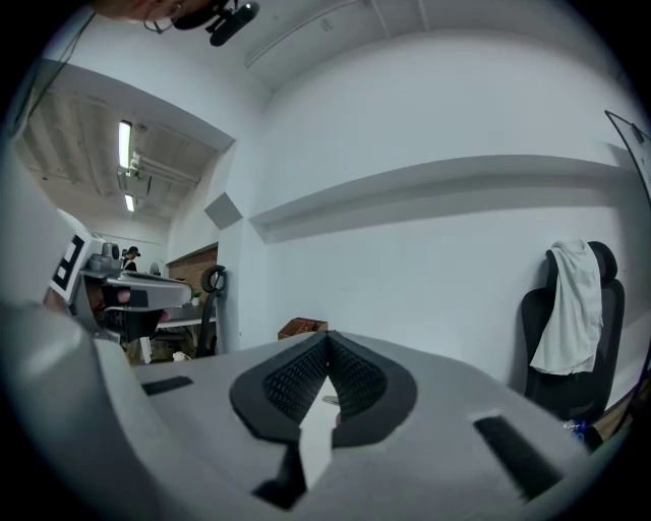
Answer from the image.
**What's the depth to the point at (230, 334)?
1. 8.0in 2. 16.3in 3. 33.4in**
3

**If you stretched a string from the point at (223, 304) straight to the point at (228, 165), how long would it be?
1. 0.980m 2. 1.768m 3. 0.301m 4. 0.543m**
1

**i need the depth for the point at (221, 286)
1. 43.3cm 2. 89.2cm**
2

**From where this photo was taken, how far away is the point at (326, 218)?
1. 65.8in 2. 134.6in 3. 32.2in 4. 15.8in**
3

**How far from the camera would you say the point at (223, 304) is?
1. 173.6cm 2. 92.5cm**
2

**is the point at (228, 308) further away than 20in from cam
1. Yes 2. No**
1

